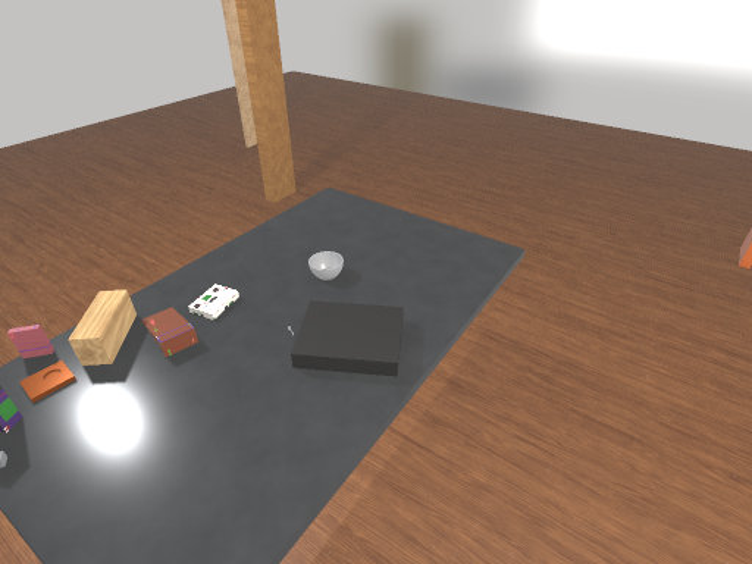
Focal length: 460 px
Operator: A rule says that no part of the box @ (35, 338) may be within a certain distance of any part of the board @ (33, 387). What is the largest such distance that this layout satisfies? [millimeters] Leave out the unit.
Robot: 46
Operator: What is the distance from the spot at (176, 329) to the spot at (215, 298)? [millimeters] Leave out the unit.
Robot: 134
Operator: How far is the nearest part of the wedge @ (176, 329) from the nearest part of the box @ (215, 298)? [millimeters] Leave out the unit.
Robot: 25
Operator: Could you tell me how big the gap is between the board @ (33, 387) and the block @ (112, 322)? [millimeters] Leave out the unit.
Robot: 22
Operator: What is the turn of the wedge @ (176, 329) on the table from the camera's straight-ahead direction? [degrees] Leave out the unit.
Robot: 40
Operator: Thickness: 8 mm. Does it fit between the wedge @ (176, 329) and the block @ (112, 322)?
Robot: Yep
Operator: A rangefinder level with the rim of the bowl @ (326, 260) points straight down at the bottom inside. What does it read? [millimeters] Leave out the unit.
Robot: 40
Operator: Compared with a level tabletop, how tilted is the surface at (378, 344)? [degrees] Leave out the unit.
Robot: 0
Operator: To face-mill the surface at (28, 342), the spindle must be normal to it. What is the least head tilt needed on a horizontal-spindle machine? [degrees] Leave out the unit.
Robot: 0
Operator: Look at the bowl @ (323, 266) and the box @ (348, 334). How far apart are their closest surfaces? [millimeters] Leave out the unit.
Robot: 116
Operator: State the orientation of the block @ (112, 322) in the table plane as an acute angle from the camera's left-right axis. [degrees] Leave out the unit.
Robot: 85
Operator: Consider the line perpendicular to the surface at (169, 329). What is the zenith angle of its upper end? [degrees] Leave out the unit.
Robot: 14
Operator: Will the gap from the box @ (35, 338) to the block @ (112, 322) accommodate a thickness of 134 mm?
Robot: Nope
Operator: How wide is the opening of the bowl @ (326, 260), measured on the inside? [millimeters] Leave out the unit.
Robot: 83
